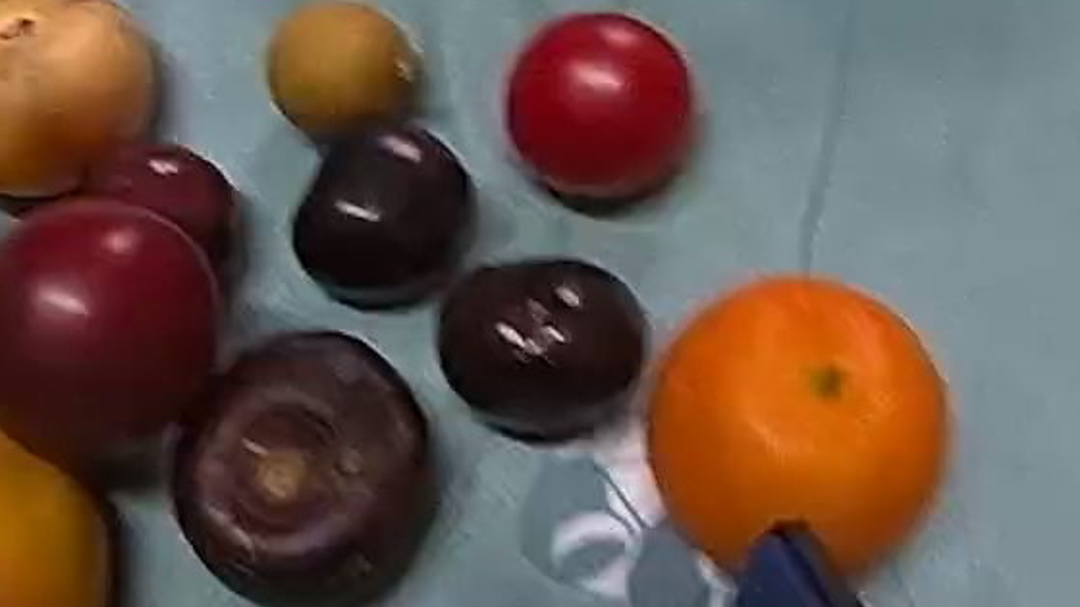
Compared to the red tomato at pixel x=596, y=91, is the orange at pixel x=801, y=403 down or up on screen?
down
Where is the red tomato at pixel x=596, y=91 relative to the orange at pixel x=801, y=403 in the image, left or right?
left
Considering the gripper fingers open to 10 mm, is the red tomato at pixel x=596, y=91 narrow enough to fit between them? Answer yes or no.
no
